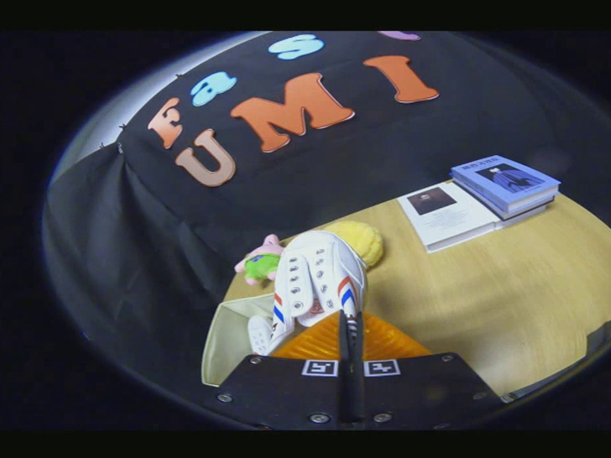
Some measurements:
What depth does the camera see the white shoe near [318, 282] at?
15.6 cm.
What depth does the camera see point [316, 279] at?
15.9 cm.
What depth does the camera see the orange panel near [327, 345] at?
9.3 cm.
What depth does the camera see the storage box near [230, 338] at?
34.8 cm.
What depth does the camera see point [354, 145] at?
67.4 cm.
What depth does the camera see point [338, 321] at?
11.9 cm.
